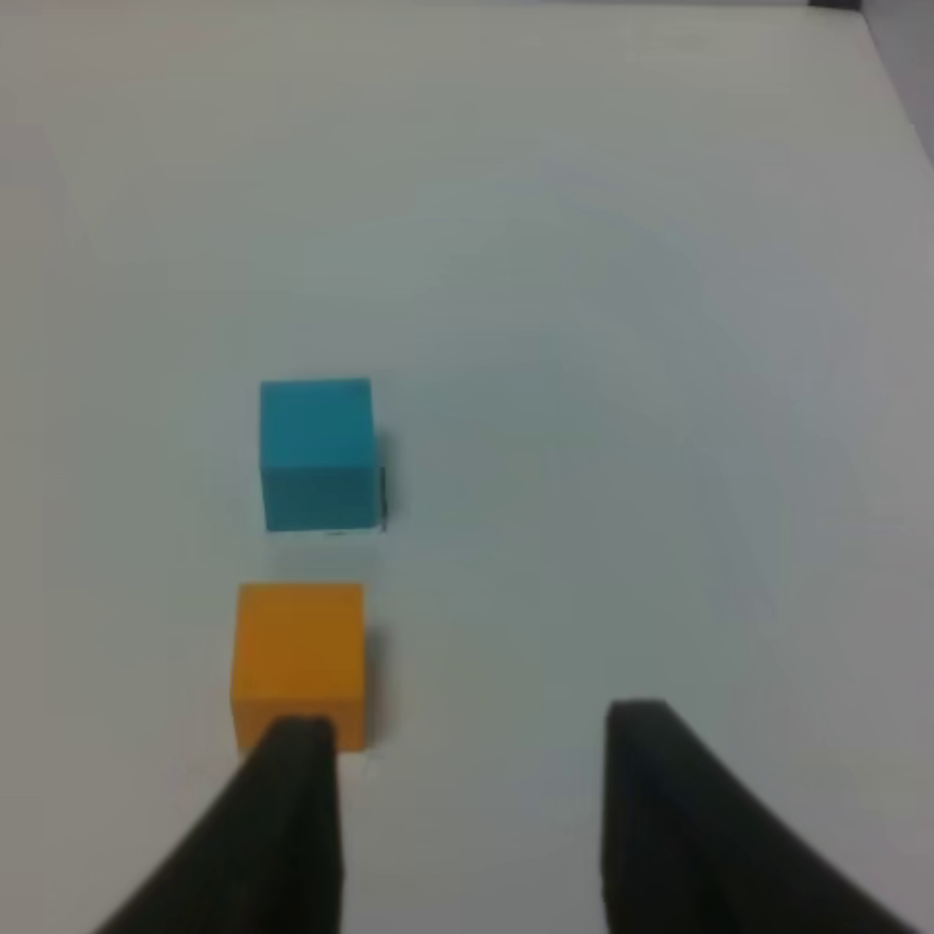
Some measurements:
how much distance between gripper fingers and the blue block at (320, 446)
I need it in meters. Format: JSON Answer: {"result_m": 0.289}
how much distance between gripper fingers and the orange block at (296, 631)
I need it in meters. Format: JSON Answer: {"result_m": 0.245}
